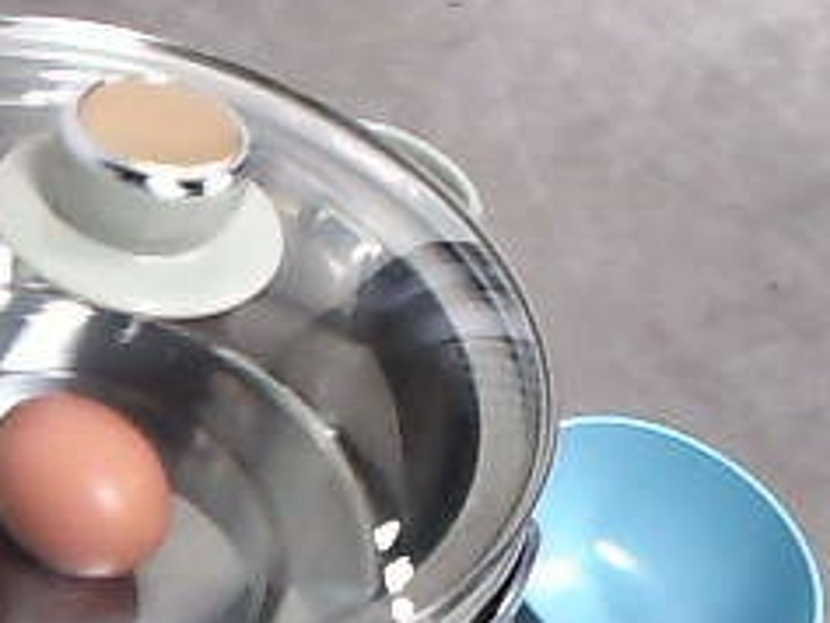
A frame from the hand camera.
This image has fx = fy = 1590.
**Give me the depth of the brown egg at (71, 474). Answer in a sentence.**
The distance between the lens and the brown egg at (71, 474) is 42.7 cm.

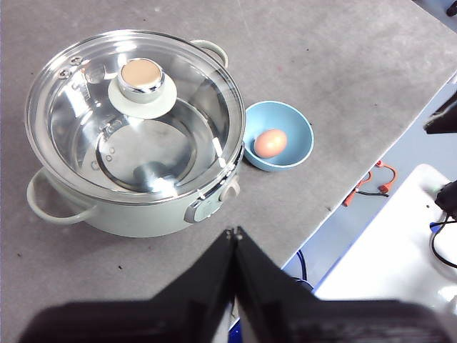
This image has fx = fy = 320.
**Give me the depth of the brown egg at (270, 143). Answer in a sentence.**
The distance between the lens and the brown egg at (270, 143) is 50.5 cm.

